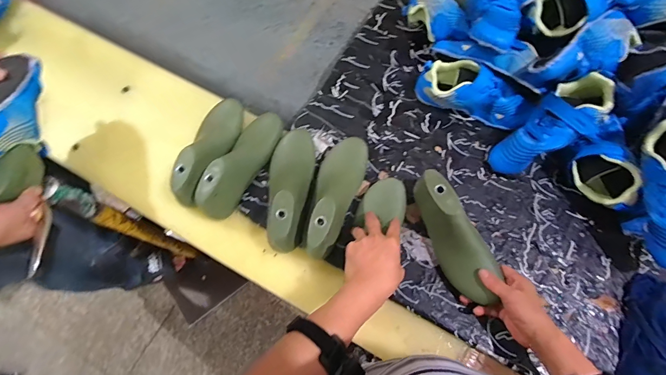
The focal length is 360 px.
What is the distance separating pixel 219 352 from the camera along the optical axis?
1.20 metres

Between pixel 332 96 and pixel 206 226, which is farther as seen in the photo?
pixel 332 96

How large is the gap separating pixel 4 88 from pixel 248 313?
0.94 meters

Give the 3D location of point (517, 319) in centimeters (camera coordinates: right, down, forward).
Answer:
(25.3, 18.1, 49.7)

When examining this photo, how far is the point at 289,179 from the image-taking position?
61.0 cm

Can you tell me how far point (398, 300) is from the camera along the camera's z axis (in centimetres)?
57.4

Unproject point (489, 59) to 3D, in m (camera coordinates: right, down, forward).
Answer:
(0.279, -0.228, 0.644)

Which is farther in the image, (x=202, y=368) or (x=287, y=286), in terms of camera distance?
(x=202, y=368)

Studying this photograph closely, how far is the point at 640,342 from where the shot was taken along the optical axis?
534 millimetres

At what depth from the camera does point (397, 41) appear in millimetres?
748

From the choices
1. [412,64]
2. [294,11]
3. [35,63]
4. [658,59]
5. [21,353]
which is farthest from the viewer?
[21,353]

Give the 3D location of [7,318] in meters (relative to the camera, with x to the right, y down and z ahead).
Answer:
(-1.119, 0.452, 1.244)

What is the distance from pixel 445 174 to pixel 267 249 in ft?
1.11

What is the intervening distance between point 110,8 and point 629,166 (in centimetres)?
110.9

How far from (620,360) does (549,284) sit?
5.22 inches

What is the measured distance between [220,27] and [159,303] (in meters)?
0.93

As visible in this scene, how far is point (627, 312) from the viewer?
556 millimetres

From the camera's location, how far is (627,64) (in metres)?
0.57

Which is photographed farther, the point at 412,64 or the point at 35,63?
the point at 412,64

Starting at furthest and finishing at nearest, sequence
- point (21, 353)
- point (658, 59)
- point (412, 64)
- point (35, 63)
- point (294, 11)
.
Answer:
point (21, 353)
point (294, 11)
point (412, 64)
point (35, 63)
point (658, 59)

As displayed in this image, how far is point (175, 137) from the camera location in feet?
2.31

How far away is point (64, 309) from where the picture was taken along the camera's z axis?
1.27m

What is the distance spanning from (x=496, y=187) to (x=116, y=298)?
1265 millimetres
